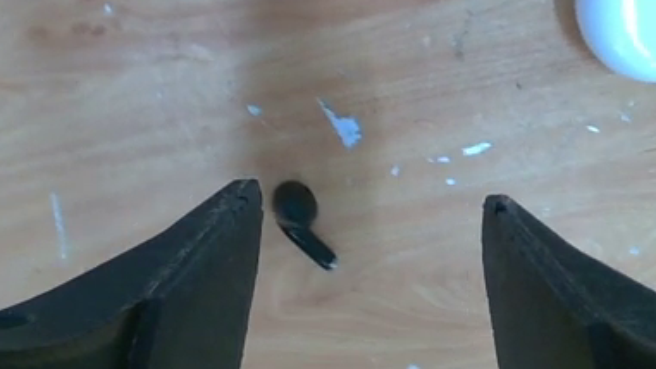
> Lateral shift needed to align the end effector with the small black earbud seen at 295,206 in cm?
Left: 2.2 cm.
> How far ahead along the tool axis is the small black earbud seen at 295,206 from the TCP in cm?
3.0 cm.
